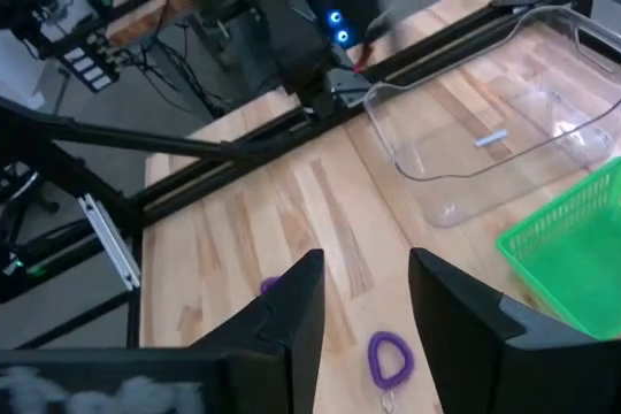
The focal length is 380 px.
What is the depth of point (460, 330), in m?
0.07
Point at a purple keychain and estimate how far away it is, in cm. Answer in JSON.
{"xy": [390, 383], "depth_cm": 35.6}
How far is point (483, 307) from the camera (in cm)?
7.0
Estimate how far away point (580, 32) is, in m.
0.53
